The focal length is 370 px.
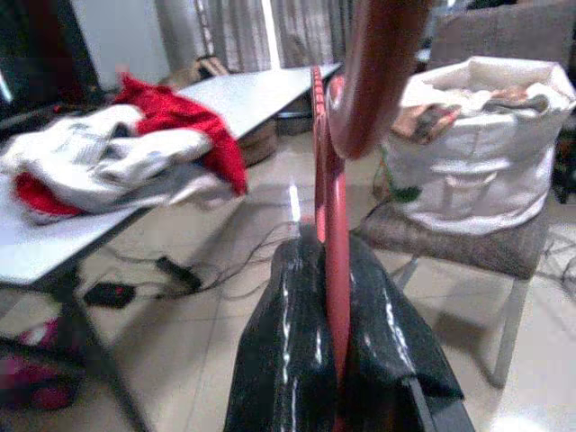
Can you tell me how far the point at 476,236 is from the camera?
0.749m

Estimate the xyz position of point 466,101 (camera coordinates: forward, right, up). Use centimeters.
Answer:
(74.0, 35.7, 22.8)

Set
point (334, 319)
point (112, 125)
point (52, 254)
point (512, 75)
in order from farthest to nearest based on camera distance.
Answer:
1. point (512, 75)
2. point (112, 125)
3. point (52, 254)
4. point (334, 319)

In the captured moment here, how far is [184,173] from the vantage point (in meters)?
0.566

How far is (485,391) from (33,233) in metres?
0.965

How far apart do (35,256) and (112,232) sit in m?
0.087

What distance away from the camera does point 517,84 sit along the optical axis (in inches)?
32.17

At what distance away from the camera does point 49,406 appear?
2.989 feet

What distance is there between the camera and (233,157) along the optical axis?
1.999 feet

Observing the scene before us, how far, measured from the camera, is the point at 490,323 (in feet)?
3.338

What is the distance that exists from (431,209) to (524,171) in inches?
7.31

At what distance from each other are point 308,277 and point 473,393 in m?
0.981

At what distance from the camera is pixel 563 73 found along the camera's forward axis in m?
0.758

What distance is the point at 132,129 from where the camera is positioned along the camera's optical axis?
1.985 feet

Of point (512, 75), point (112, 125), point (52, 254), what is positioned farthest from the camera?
point (512, 75)

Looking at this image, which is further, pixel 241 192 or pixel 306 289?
pixel 241 192

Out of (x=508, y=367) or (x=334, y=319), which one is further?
(x=508, y=367)

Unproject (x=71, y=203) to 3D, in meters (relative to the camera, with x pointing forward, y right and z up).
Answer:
(0.494, -0.299, 0.013)

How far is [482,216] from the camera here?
2.477 ft

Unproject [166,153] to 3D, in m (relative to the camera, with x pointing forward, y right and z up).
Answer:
(0.515, -0.175, 0.085)

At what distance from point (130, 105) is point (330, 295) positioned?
692 millimetres

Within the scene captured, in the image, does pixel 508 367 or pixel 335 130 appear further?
pixel 508 367

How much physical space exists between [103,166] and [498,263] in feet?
2.418
